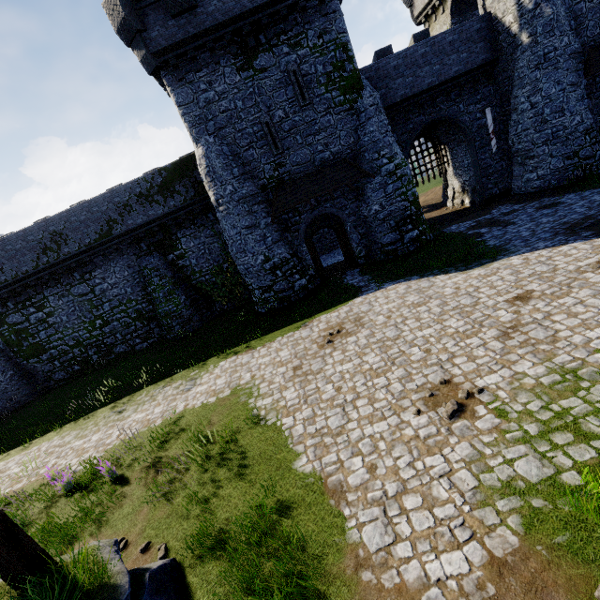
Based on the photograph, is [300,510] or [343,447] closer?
[300,510]

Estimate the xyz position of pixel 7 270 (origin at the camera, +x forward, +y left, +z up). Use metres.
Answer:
(19.42, 18.91, 1.91)

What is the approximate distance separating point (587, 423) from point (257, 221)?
51.2 feet

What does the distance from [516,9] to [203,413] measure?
87.6 feet

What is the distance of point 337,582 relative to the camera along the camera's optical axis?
4562 millimetres

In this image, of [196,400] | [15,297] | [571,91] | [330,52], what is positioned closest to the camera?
[196,400]

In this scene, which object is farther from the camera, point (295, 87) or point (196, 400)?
point (295, 87)

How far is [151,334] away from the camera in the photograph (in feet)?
73.2

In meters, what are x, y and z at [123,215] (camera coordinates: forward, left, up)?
(19.28, 11.36, 5.45)

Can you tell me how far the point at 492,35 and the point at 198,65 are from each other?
1836 cm

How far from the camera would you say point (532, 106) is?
59.1ft

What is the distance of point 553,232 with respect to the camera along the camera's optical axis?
41.7 ft

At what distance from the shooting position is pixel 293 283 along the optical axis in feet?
59.6

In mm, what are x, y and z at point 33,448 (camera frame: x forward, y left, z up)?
(13672, 12155, -6772)

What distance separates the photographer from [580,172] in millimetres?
18047

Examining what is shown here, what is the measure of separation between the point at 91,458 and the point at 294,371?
25.8 feet

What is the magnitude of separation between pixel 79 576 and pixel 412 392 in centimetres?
684

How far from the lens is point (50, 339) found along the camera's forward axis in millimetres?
21547

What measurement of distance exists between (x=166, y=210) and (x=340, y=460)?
18.6 metres

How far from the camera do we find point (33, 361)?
21844 millimetres

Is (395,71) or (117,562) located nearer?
(117,562)

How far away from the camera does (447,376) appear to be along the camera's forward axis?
744 cm

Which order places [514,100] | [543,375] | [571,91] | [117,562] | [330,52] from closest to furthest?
1. [117,562]
2. [543,375]
3. [330,52]
4. [571,91]
5. [514,100]
